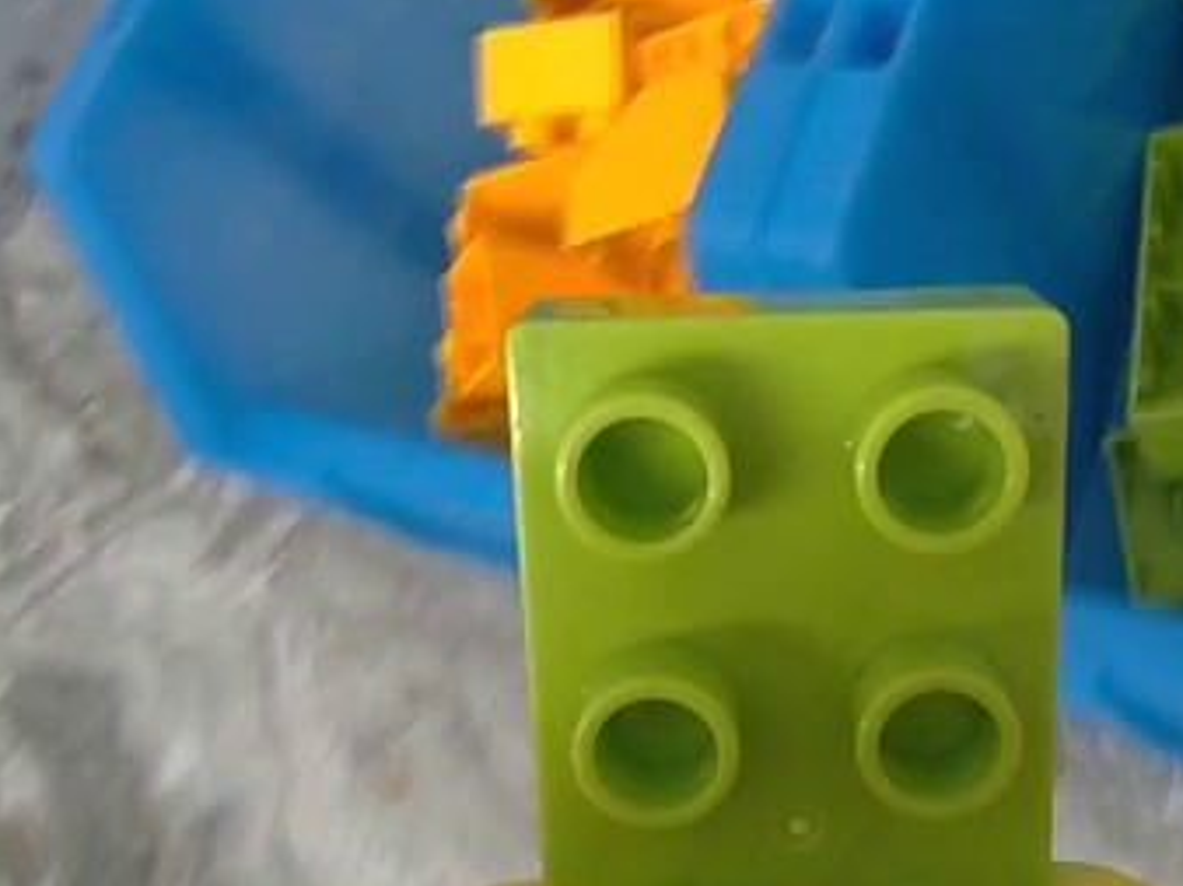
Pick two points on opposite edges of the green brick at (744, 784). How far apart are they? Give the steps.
Physical size ≈ 3.0 cm
Endpoints: (543, 790), (1050, 776)
Size in pixels = √((1050 − 543)² + (790 − 776)²) = 507 px
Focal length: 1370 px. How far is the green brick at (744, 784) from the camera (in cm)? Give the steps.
Distance from the camera = focal length × physical size ÷ size in pixels = 1370 × 3.0 ÷ 507 = 8.1 cm
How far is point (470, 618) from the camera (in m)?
0.302
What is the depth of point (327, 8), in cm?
27.8
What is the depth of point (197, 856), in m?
0.309
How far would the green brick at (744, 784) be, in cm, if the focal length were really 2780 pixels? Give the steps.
Distance from the camera = focal length × physical size ÷ size in pixels = 2780 × 3.0 ÷ 507 = 16.4 cm
